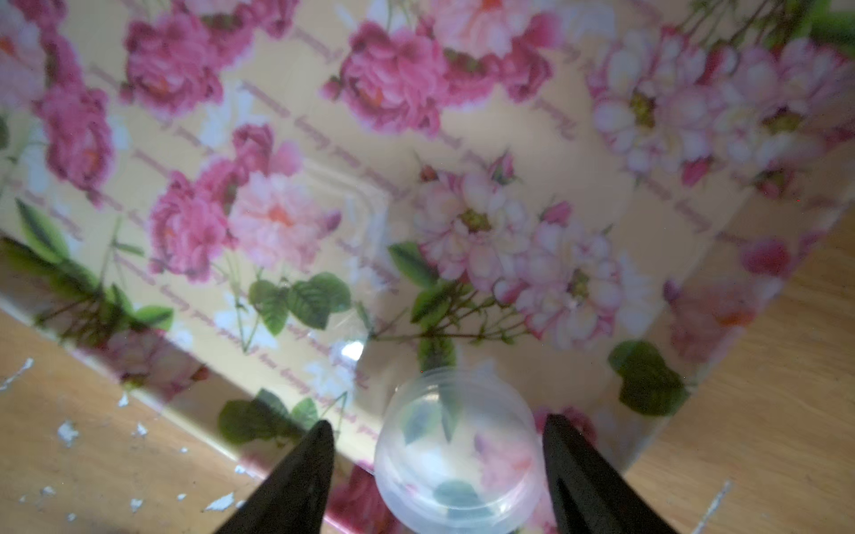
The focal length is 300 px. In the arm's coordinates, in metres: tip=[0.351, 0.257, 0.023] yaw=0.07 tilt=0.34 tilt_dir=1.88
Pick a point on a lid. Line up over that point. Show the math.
Lid: pixel (458, 457)
Going straight down, the gripper lands at: (435, 426)
Error right in the image ≈ 0.008 m
Error up in the image ≈ -0.010 m
Image right, in the arm's axes = (cos(yaw), sin(yaw)) = (cos(0.07), sin(0.07)) = (0.998, 0.070)
Image up, in the arm's axes = (-sin(yaw), cos(yaw)) = (-0.070, 0.998)
Move = error right × image right + error up × image up = 0.008 × (0.998, 0.070) + (-0.010) × (-0.070, 0.998) = (0.009, -0.009) m
Target = tip + move = (0.351, 0.257) + (0.009, -0.009) = (0.360, 0.248) m
Distance to move = √(0.009² + (-0.009)²) = 0.013 m
Lined up to begin with (within 0.02 m)? 0.013 < 0.02, so yes
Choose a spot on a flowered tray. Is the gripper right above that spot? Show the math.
Flowered tray: pixel (319, 199)
Going straight down, the gripper lands at: (435, 426)
Error right in the image ≈ -0.038 m
Error up in the image ≈ 0.069 m
Image right, in the arm's axes = (cos(yaw), sin(yaw)) = (cos(0.07), sin(0.07)) = (0.998, 0.070)
Image up, in the arm's axes = (-sin(yaw), cos(yaw)) = (-0.070, 0.998)
Move = error right × image right + error up × image up = -0.038 × (0.998, 0.070) + 0.069 × (-0.070, 0.998) = (-0.043, 0.066) m
Target = tip + move = (0.351, 0.257) + (-0.043, 0.066) = (0.308, 0.323) m
Distance to move = √((-0.043)² + 0.066²) = 0.079 m
Lined up (within 0.02 m)? 0.079 ≥ 0.02, so no
